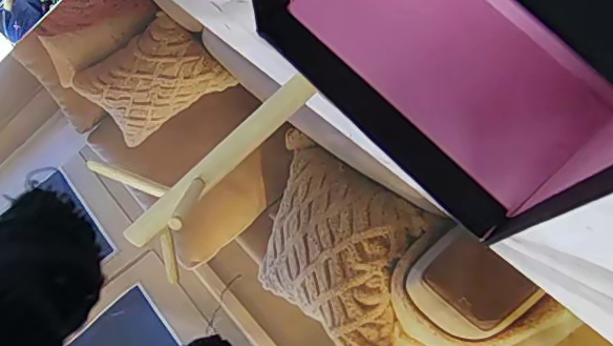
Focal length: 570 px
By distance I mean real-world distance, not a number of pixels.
Prompt: Distance between point (296, 255) and point (62, 31) please
Response: about 58.7 centimeters

Prompt: Distance between point (549, 196) and point (184, 299) please
Response: about 49.0 centimeters

Prompt: Distance between point (550, 168) and point (574, 51) please
Response: about 12.8 centimeters

Prompt: What's the range from the camera to point (549, 196)?
Response: about 18.6 centimeters

Prompt: what depth is point (574, 51) at
Response: about 10.9 centimeters

